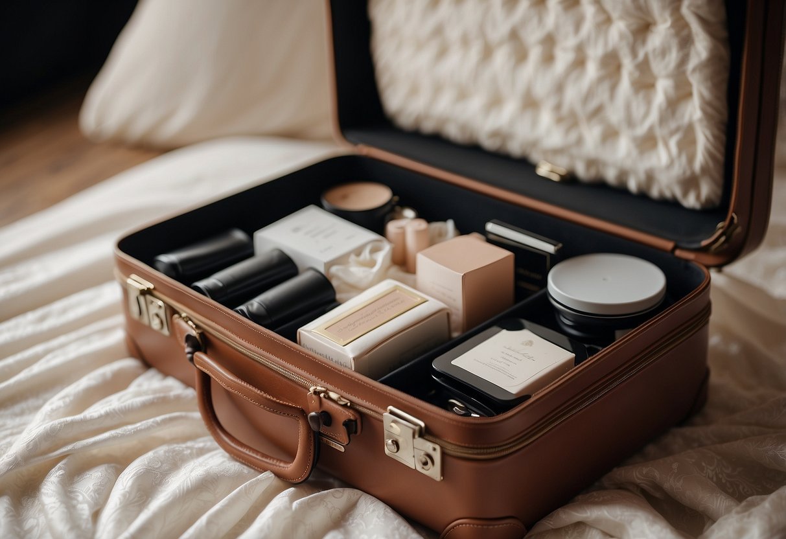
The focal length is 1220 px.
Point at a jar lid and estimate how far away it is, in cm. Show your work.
Pixel: (608, 284)
Endpoints: (548, 281), (664, 286)
Size in pixels = √((664 − 548)² + (286 − 281)²) = 116 px
Real size ≈ 7.9 cm
Depth = focal length × real size / size in pixels = 1220 × 7.9 / 116 = 83.1 cm
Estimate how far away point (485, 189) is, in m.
0.95
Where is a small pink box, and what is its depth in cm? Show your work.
Pixel: (467, 279)
Endpoints: (417, 254), (512, 302)
Size in pixels = √((512 − 417)² + (302 − 254)²) = 106 px
Real size ≈ 7.6 cm
Depth = focal length × real size / size in pixels = 1220 × 7.6 / 106 = 87.5 cm
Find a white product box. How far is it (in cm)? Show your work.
Pixel: (313, 238)
Endpoints: (254, 236), (386, 241)
Size in pixels = √((386 − 254)² + (241 − 236)²) = 132 px
Real size ≈ 10.1 cm
Depth = focal length × real size / size in pixels = 1220 × 10.1 / 132 = 93.3 cm
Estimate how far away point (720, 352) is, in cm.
89.7
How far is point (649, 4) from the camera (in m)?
0.83
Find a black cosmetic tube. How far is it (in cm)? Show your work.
Pixel: (247, 278)
Endpoints: (201, 293), (293, 262)
Size in pixels = √((293 − 201)² + (293 − 262)²) = 97 px
Real size ≈ 7.1 cm
Depth = focal length × real size / size in pixels = 1220 × 7.1 / 97 = 89.3 cm
